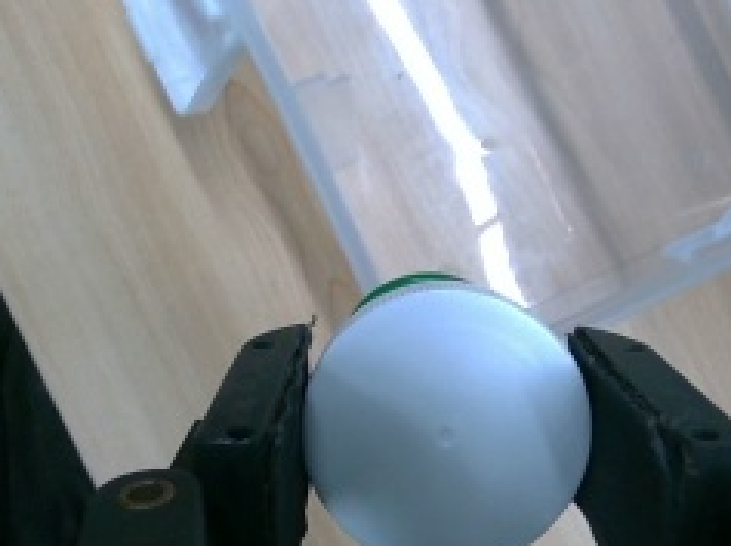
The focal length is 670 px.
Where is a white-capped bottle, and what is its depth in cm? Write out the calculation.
Pixel: (445, 427)
Edges: (306, 424), (590, 424)
Apparent span = 590 - 306 = 284 px
Physical span ≈ 3.7 cm
Distance = focal length × physical span / apparent span = 670 × 3.7 / 284 = 8.7 cm
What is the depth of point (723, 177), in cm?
29.1
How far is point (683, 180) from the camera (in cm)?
29.1
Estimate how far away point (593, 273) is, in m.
0.292
